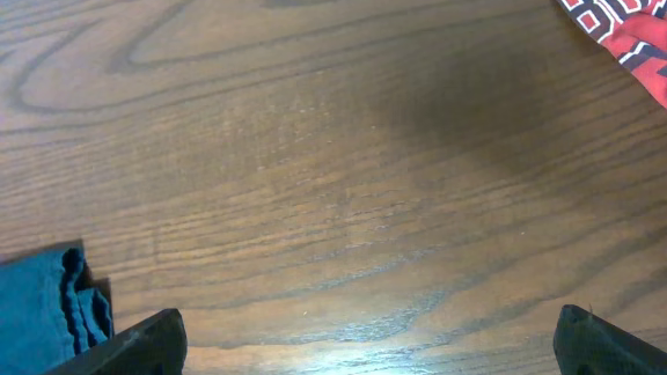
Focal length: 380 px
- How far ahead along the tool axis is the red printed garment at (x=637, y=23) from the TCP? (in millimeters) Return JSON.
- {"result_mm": 147}
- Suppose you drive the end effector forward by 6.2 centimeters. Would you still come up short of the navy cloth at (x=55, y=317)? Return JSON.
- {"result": true}
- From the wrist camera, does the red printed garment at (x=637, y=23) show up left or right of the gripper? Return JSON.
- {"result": "right"}
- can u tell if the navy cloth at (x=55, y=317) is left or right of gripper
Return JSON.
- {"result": "left"}
